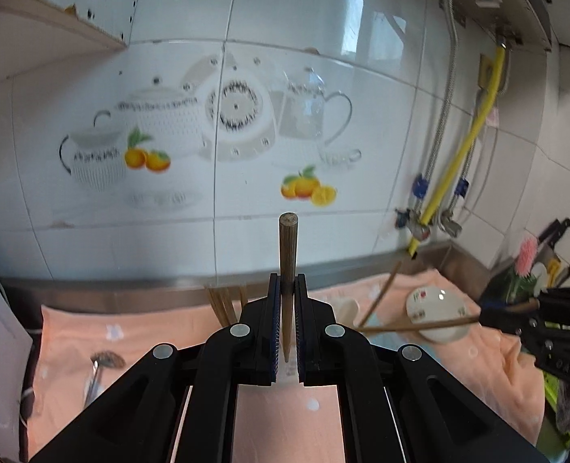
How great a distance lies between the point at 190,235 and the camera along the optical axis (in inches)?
14.31

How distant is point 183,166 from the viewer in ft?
1.000

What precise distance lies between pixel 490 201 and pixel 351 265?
1.424ft

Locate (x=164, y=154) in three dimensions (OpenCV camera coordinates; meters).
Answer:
(-0.157, -0.098, 0.287)

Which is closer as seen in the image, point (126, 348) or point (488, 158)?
point (126, 348)

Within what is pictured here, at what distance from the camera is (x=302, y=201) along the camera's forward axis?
0.398 meters

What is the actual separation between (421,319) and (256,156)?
0.508m

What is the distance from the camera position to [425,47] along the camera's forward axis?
0.998 feet

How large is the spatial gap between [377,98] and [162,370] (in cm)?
41.9

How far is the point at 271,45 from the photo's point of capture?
25.4cm

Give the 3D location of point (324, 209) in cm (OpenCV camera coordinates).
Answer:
(6.7, -3.7, 42.2)

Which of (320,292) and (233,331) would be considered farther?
(320,292)

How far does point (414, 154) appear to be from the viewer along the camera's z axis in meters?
0.423

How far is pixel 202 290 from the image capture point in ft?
1.289

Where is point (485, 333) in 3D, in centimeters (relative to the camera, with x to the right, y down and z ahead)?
(47.8, 25.5, 41.7)

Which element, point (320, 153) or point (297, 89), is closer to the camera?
point (297, 89)

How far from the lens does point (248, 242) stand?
406mm

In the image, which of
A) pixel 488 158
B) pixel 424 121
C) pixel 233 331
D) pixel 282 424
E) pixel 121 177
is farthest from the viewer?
pixel 488 158

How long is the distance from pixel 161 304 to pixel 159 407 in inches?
15.21

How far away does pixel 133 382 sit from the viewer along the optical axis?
0.052 meters

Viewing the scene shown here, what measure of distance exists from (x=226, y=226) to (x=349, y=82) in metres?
0.289

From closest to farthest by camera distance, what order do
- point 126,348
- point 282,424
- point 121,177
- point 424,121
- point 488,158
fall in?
point 121,177 < point 282,424 < point 126,348 < point 424,121 < point 488,158

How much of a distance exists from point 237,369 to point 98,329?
45.9cm
